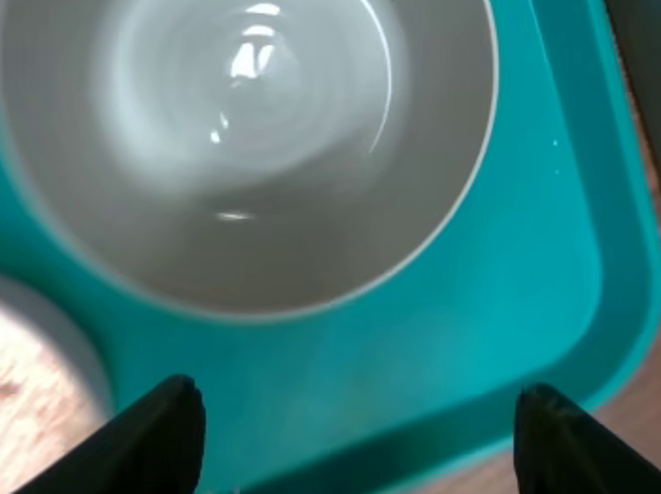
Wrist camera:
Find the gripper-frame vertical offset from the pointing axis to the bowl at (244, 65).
You'd move 2.5cm up.
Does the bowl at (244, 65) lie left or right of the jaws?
Hmm, left.
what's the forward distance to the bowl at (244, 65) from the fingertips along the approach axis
The bowl at (244, 65): 11.4cm.
